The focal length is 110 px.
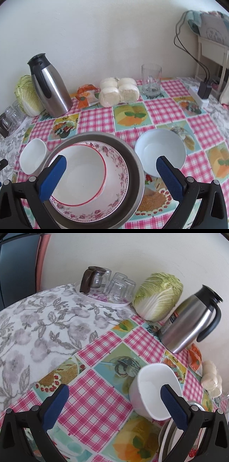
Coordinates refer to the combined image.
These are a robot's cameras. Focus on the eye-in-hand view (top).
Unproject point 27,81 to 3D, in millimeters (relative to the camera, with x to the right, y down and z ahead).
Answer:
(-376, -157, 348)

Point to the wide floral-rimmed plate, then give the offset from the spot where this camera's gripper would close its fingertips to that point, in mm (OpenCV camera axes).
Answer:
(119, 190), offset (14, 91, 39)

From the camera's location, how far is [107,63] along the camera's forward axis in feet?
1.658

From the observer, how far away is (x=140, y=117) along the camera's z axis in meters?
0.348

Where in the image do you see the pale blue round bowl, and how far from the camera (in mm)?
(159,151), 228 mm

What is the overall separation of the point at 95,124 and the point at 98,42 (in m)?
0.383

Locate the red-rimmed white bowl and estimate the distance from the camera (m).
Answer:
(82, 174), 0.196 m

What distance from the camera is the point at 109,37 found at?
0.418m

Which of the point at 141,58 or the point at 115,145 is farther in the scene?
the point at 141,58

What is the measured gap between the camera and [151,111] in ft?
1.171

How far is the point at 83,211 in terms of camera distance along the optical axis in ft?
0.451

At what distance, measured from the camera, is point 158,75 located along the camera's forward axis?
0.368 metres

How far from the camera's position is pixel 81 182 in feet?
0.605

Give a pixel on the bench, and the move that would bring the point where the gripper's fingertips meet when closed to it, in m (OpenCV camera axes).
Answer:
[165, 109], offset (0.184, -0.069, 0.231)

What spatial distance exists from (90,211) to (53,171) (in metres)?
0.146

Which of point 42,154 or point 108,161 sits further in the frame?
point 42,154

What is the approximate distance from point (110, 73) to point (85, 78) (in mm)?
135

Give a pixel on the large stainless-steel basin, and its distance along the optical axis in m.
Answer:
(137, 169), 0.176 m

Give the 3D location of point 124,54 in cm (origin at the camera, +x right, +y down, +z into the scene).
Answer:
(5.2, -30.4, 48.2)

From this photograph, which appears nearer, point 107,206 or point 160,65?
point 107,206

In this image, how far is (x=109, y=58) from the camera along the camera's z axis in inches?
19.34

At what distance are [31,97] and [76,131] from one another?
28.4 centimetres
